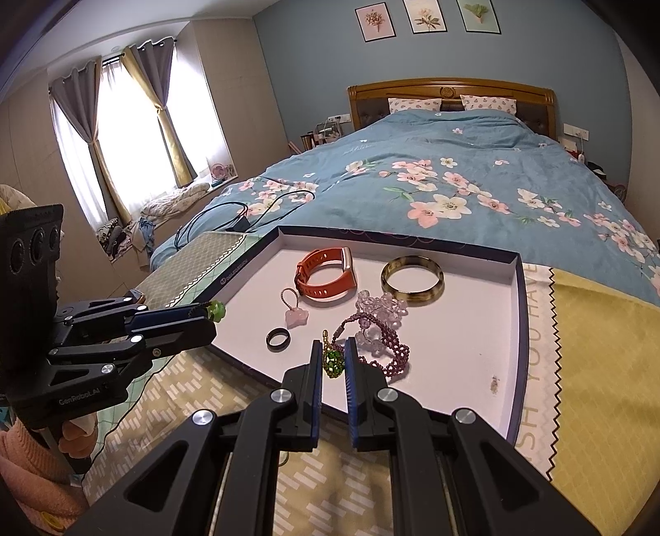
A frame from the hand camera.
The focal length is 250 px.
sensor-to-surface at (x=453, y=276) distance (cm) ... 23.3
Distance (the surface at (x=453, y=276), the surface at (x=143, y=302)) (cm) ... 44.6
farther from camera (the surface at (x=330, y=191) vs the surface at (x=143, y=302)) ... surface at (x=330, y=191)
farthest of the surface at (x=298, y=231) and the surface at (x=325, y=179) ... surface at (x=325, y=179)
the surface at (x=530, y=379) distance from lens (cm) ... 13.6
